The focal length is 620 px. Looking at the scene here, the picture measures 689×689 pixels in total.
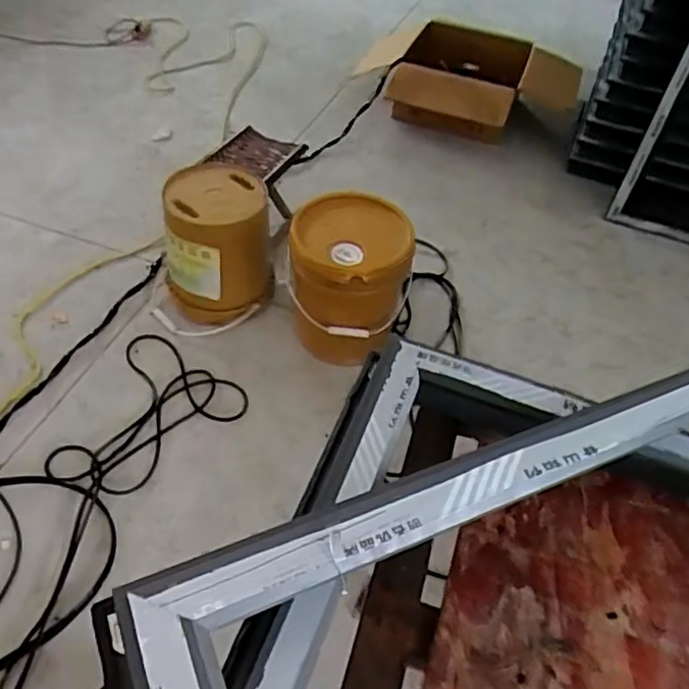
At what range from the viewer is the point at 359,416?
2.022 feet

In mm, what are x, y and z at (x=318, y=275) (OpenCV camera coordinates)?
(-60, -160, 1435)

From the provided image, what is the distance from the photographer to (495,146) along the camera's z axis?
245.0 cm

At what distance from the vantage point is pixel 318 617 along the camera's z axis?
46.9cm

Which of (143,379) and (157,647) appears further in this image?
(143,379)

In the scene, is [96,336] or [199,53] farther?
[199,53]

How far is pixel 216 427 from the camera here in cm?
157.5

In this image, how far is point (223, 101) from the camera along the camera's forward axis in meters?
2.436

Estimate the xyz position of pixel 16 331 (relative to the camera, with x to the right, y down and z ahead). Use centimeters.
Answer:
(-88.9, -3.5, 167.5)

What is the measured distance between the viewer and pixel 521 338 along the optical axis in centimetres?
183.0

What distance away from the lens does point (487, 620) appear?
0.554 m

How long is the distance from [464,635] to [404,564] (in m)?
0.082

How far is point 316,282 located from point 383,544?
1049 millimetres

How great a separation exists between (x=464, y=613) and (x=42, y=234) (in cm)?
184.2

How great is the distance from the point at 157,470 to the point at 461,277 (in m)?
1.097

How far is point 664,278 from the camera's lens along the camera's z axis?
2.154 m

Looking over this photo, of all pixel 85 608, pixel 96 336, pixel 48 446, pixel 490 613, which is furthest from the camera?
pixel 96 336

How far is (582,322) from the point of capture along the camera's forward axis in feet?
6.452

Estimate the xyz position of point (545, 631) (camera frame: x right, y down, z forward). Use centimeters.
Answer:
(18.1, 25.9, 55.6)

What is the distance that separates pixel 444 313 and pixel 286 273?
48.2 centimetres

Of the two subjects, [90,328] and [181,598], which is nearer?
[181,598]

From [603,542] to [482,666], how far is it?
0.586ft

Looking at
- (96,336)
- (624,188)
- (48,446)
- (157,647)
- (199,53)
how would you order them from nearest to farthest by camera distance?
(157,647) → (48,446) → (96,336) → (624,188) → (199,53)
